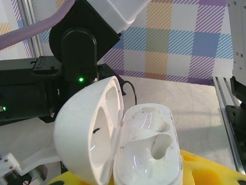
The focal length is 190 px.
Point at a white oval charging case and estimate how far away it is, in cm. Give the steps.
Location: (147, 156)
Endpoints: (61, 108), (182, 178)
Span in the image = sqrt((182 - 61)^2 + (178 - 108)^2) = 140 px
Physical span: about 4.2 cm
Distance = focal length * physical span / span in the image = 190 * 4.2 / 140 = 5.7 cm
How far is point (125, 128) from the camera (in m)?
0.073
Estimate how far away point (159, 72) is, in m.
0.761
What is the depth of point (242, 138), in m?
0.411
